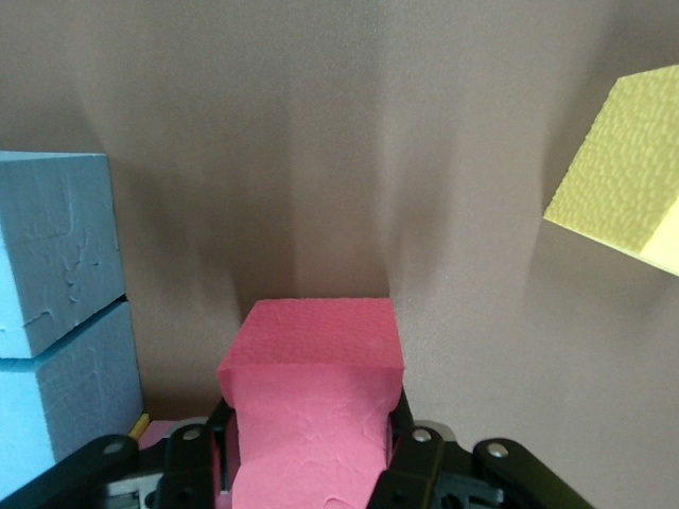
In this photo, of the surface at [55, 99] and the red block at [313, 387], the more distant one is the surface at [55, 99].
From the look of it, the loose yellow block at [626, 175] is 5 inches from the camera.
Between the surface at [160, 171] and the surface at [654, 162], the one that comes first in depth is the surface at [654, 162].
Between the surface at [58, 243] and the surface at [323, 224], the one closer to the camera is the surface at [58, 243].
Along the camera's viewing axis, the surface at [420, 472] is 4 inches out.
